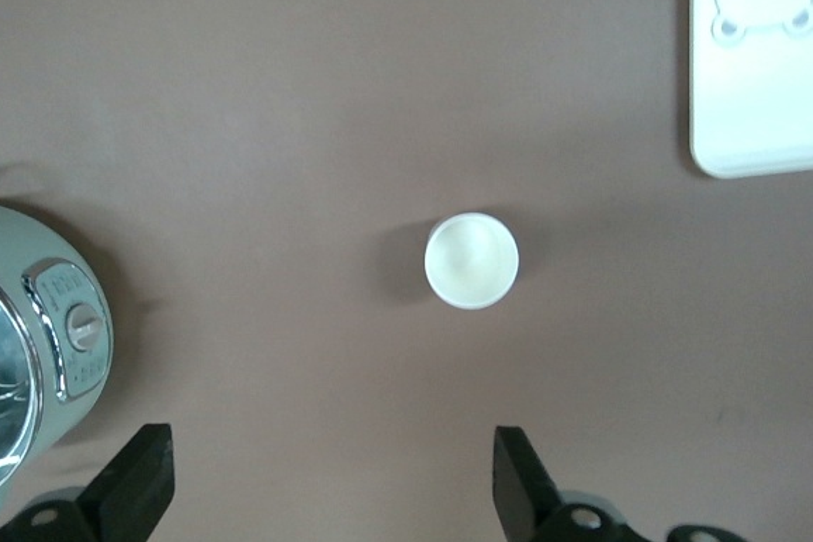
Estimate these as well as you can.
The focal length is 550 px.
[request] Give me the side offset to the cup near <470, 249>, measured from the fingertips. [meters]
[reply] 0.108 m right
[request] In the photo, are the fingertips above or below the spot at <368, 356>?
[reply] below
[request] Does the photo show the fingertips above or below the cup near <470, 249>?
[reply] below
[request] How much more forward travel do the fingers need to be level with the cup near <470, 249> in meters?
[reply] about 0.359 m
